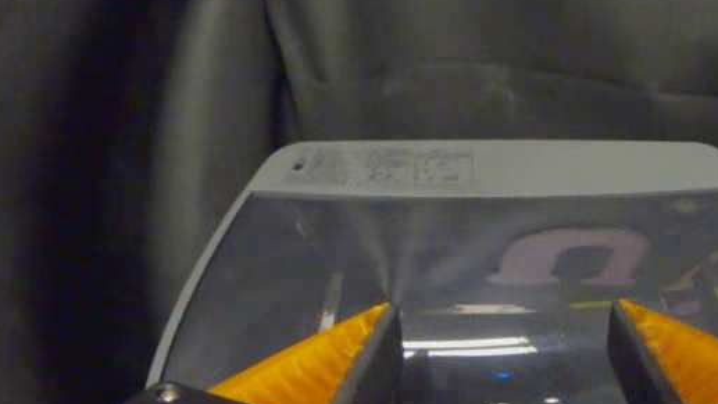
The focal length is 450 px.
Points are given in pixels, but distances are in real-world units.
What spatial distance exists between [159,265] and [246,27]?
25.4 cm

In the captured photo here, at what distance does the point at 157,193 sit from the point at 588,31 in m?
0.420

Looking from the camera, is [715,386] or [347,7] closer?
[715,386]

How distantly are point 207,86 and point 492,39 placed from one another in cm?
26.3

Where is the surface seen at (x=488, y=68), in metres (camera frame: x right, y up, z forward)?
(0.115, 0.140, 0.388)

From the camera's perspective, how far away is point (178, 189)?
392mm

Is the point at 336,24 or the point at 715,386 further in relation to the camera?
the point at 336,24

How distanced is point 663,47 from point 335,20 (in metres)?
0.313

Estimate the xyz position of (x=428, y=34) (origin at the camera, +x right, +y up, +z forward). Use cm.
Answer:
(5.6, 17.1, 37.7)

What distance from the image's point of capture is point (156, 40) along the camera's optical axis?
32.9 cm

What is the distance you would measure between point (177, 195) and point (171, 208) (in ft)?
0.049

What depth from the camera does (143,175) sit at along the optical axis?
0.361m

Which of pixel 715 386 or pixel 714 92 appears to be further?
pixel 714 92

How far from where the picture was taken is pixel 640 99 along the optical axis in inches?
14.70

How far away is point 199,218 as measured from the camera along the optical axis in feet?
1.352

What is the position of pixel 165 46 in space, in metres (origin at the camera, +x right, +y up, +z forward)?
(-0.173, 0.134, 0.340)

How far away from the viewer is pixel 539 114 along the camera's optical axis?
409 mm

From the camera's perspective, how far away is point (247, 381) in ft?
0.370

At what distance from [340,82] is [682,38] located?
1.099ft

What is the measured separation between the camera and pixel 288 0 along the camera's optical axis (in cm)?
36.5

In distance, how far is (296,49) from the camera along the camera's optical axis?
0.395 meters
